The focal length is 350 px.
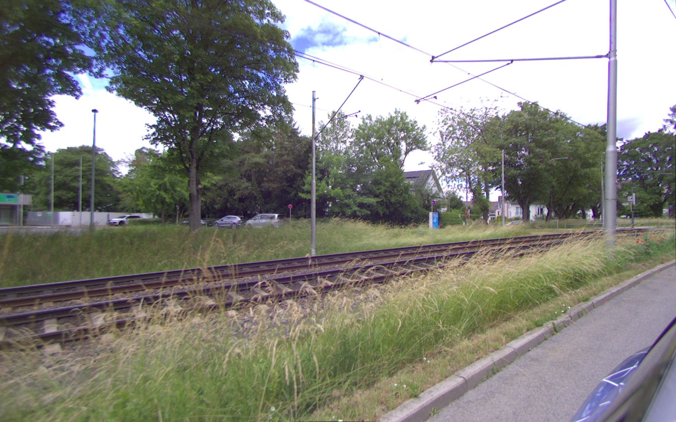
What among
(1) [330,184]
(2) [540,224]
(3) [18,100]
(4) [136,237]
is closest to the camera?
(3) [18,100]

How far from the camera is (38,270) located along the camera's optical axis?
39.7 feet

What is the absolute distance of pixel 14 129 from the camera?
1369cm

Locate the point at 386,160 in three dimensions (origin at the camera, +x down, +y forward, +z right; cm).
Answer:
(-603, 4685, 706)

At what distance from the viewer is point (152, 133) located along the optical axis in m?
18.1

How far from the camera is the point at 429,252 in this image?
15627mm

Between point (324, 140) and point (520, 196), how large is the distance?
26.2m

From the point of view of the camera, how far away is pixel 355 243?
1891 cm

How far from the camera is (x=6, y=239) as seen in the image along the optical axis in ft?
42.9

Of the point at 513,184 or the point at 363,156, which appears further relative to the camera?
the point at 513,184

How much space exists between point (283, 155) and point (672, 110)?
6363 centimetres

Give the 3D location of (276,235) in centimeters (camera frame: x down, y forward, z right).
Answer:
(145, 1831, -299)

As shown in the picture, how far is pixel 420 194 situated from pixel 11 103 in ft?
143

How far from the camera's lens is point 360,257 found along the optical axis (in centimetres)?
1323

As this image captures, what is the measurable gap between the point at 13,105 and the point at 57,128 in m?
2.56

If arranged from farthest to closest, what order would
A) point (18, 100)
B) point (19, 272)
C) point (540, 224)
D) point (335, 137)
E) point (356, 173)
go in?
point (335, 137) → point (356, 173) → point (540, 224) → point (18, 100) → point (19, 272)

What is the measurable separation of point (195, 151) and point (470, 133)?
24.5 meters

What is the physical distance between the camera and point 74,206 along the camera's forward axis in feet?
211

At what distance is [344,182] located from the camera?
40273mm

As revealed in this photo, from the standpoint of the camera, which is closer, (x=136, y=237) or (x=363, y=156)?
(x=136, y=237)

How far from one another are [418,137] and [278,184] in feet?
75.0

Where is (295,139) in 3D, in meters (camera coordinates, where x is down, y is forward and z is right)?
(-8.14, 43.57, -4.68)

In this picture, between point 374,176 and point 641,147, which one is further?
point 641,147
